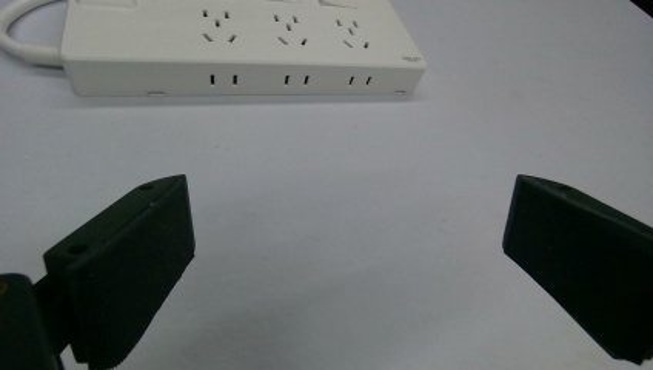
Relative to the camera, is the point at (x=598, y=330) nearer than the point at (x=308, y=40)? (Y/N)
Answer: Y
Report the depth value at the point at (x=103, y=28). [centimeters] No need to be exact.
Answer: 18 centimetres
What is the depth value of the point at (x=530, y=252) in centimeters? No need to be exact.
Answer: 9 centimetres
